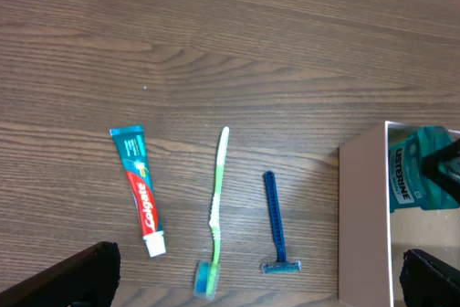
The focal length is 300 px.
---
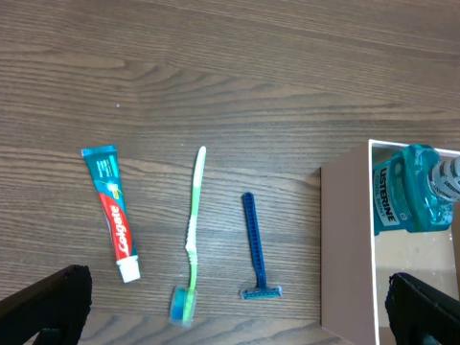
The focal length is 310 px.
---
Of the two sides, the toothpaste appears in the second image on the left.
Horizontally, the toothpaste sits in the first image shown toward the left.
